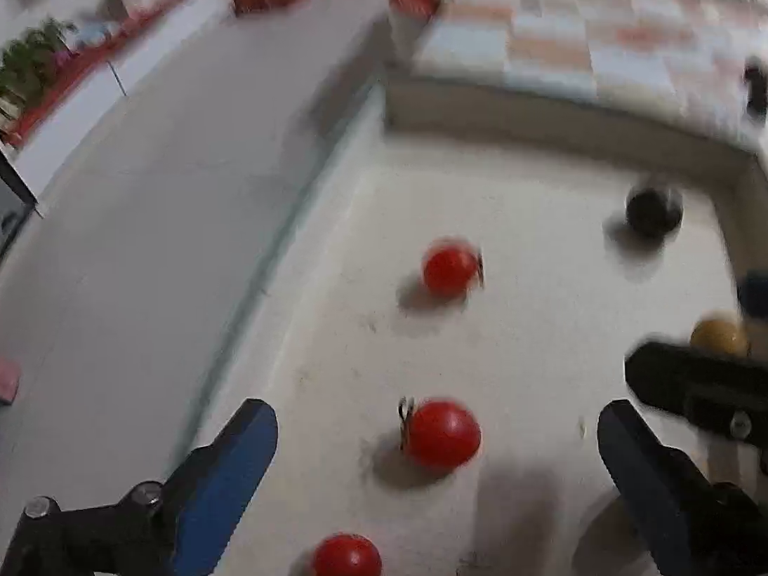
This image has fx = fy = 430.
the cherry tomato at (441, 436) est. width: 0.9 in
closer to camera (the red tomato at (345, 563) vs the cherry tomato at (441, 436)): the red tomato
